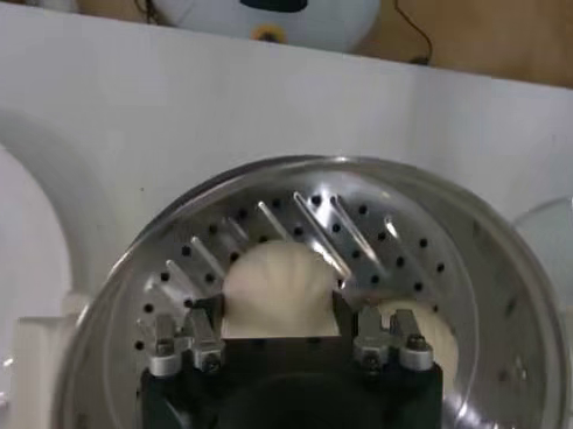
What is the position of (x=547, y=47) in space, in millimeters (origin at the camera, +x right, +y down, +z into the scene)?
(764, -489, 1157)

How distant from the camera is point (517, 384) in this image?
0.903 ft

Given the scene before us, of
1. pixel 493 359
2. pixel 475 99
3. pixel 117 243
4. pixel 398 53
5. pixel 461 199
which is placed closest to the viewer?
pixel 461 199

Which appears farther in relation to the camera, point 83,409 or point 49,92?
point 49,92

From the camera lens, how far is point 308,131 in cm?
40.9

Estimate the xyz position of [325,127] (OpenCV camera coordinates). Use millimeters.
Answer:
(40, -92, 411)

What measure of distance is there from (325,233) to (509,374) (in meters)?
0.168

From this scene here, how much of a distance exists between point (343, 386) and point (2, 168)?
0.364m

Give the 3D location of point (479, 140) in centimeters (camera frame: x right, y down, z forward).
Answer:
(21.7, -8.3, 44.3)

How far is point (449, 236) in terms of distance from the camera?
0.924 feet

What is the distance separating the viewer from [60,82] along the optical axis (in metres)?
0.360

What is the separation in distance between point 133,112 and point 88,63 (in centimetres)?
6.1

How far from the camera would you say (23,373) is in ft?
0.677

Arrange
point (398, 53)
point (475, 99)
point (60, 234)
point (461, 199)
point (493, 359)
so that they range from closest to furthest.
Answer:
point (461, 199), point (493, 359), point (60, 234), point (475, 99), point (398, 53)

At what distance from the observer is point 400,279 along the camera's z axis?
0.291 meters

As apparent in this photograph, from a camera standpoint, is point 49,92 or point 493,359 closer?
point 493,359

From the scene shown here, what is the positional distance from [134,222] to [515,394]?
360mm

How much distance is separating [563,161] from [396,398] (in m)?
0.461

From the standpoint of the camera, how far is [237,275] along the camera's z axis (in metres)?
0.231

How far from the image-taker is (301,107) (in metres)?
0.404

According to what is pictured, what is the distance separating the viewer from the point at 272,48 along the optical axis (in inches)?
15.35

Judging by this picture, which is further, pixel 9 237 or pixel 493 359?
pixel 9 237

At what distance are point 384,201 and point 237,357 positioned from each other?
166 mm
